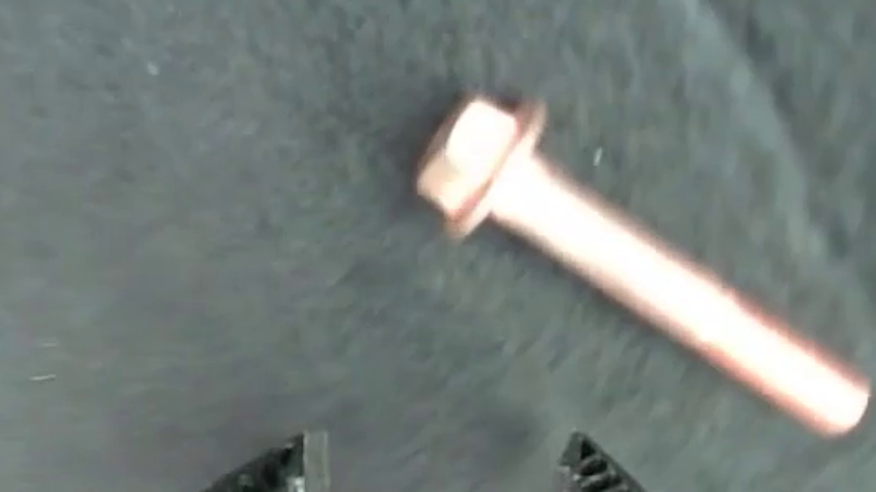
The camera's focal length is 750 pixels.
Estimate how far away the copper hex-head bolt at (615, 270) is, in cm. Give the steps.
Physical size: about 6.8 cm
Opposite edges: (444, 126), (773, 404)
Size in pixels = sqrt((773 - 444)^2 + (404 - 126)^2) = 431 px
Distance from the camera = focal length * physical size / size in pixels = 750 * 6.8 / 431 = 11.8 cm
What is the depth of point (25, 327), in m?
0.158
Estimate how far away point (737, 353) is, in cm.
11.6
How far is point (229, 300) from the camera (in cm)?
14.0
